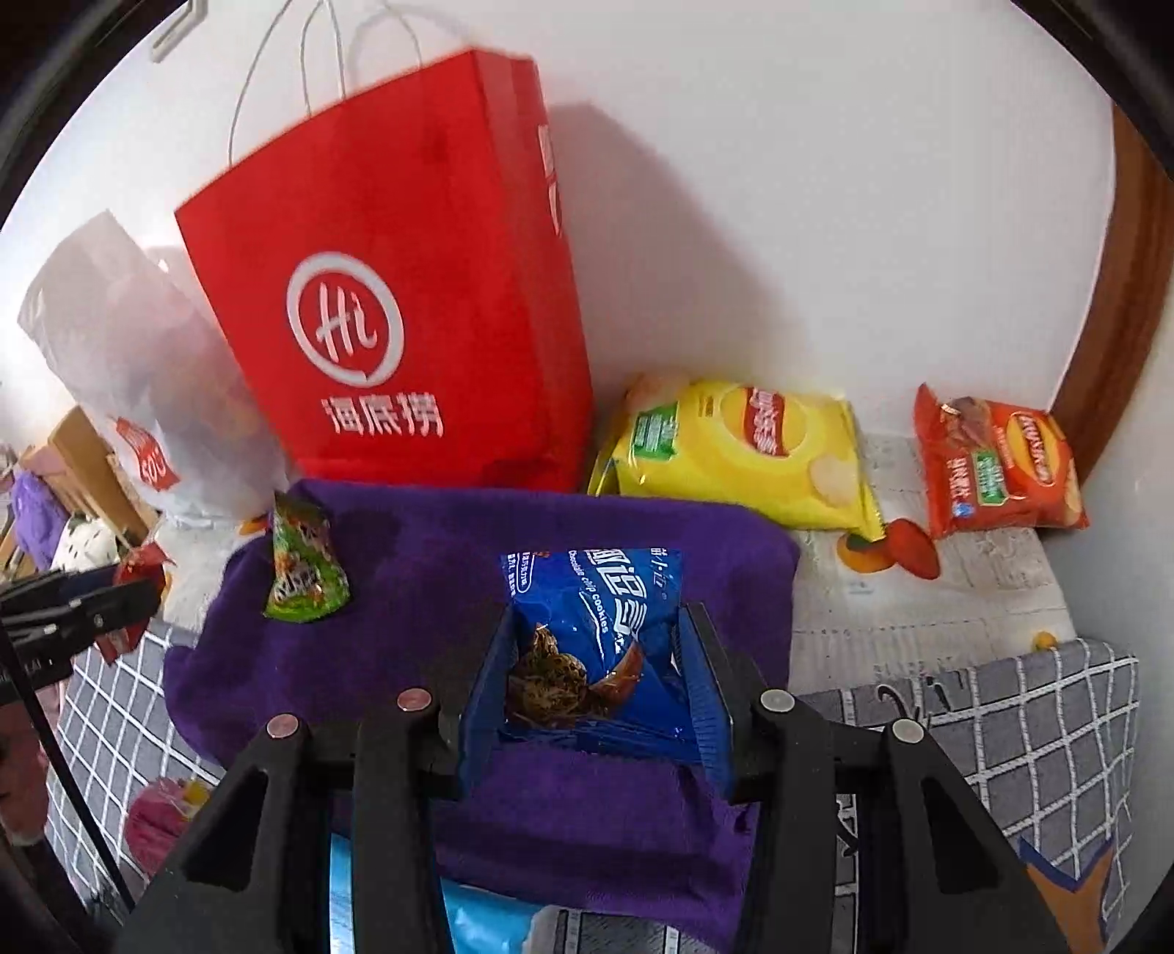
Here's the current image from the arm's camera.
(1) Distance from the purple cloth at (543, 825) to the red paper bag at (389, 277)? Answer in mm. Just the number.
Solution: 262
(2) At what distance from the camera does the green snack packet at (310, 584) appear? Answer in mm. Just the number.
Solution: 245
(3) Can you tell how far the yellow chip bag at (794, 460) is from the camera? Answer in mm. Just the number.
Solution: 264
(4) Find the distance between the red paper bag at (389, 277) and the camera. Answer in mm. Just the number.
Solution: 182
